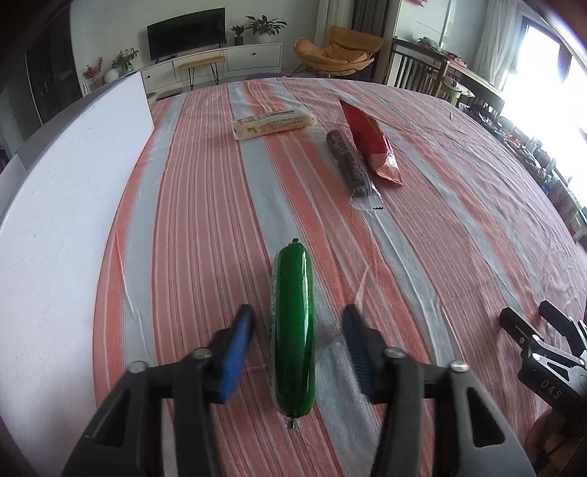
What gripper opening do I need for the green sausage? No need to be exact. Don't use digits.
Two centimetres
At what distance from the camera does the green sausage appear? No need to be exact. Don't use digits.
Eleven centimetres
